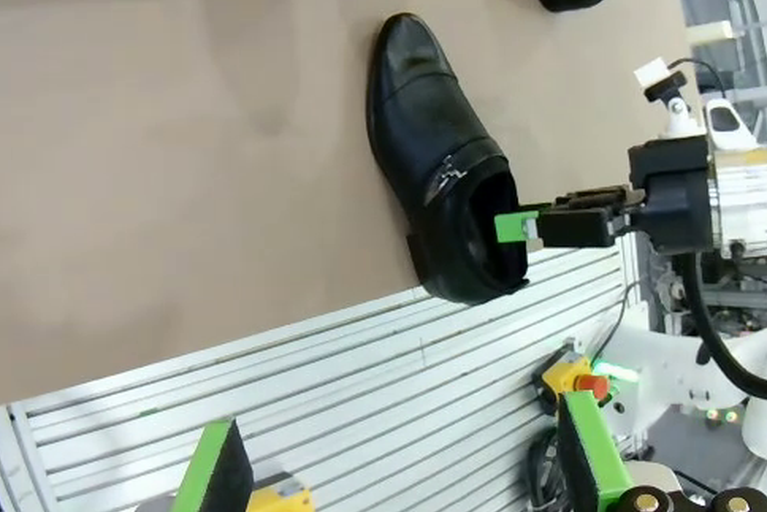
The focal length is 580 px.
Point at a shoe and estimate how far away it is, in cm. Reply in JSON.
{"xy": [446, 170], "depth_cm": 47.1}
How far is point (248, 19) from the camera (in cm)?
43.9
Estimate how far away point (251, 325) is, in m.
0.451
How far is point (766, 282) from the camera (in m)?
2.295
